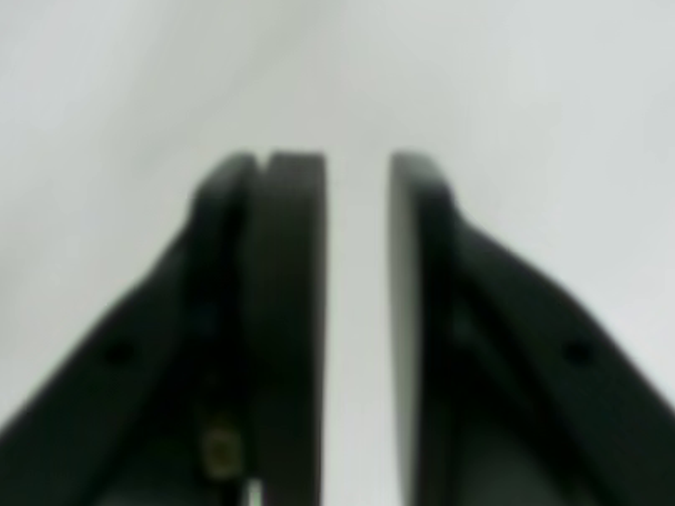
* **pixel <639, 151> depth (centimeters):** 29.5
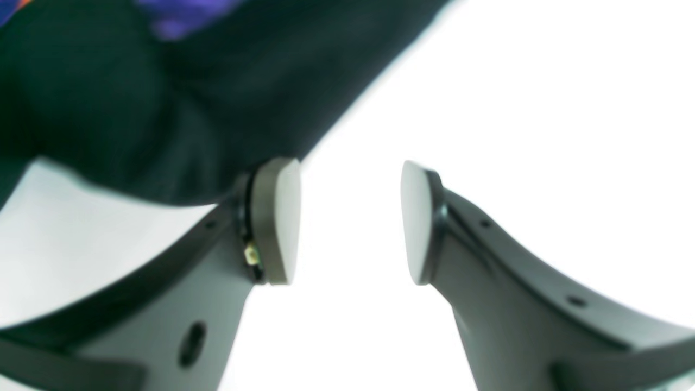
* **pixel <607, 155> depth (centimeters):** 22.1
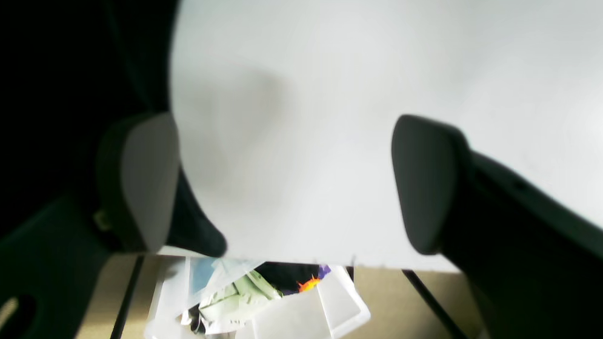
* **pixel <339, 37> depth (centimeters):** 17.3
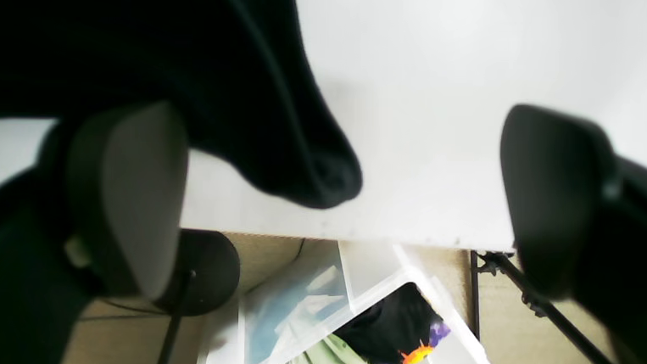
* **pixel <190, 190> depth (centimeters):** 18.0
